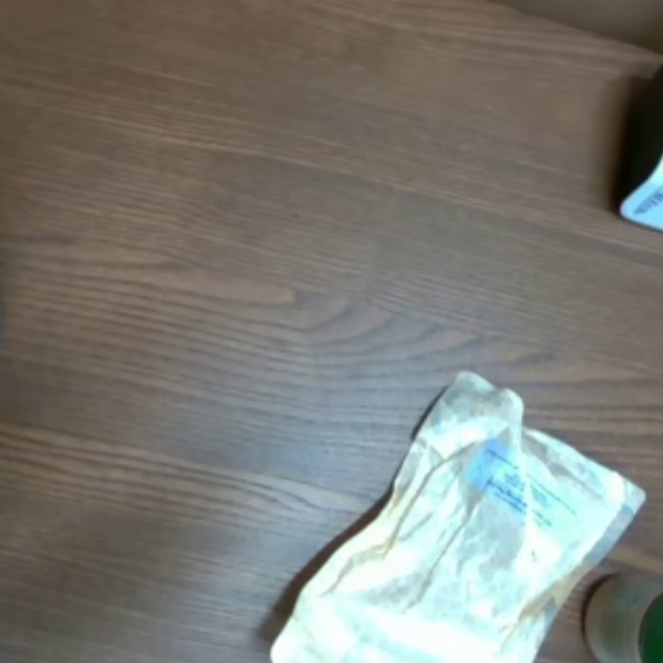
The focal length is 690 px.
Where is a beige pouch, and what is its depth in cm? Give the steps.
Position in the image: (427, 609)
Edges: (377, 518), (541, 634)
Size in pixels = sqrt((541 - 377)^2 + (634 - 518)^2) = 201 px
True size ≈ 12.0 cm
Distance = focal length * true size / size in pixels = 690 * 12.0 / 201 = 41.2 cm
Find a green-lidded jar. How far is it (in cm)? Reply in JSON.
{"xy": [628, 630], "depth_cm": 40.0}
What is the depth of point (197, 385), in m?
0.44
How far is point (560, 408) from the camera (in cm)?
47.2
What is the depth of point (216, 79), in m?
0.47
